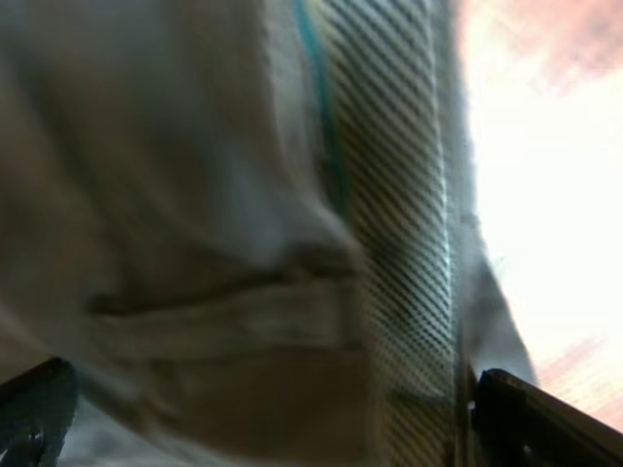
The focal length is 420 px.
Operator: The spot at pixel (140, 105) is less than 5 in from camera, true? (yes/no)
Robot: Yes
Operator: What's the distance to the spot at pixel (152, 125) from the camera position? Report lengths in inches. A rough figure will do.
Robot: 4 in.
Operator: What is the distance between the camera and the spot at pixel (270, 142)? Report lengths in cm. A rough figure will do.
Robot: 10 cm from the camera.
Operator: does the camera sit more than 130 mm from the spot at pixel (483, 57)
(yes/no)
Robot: No
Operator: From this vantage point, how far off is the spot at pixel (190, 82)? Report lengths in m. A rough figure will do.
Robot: Approximately 0.09 m.
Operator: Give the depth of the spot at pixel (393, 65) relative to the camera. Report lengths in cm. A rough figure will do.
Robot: Roughly 9 cm.
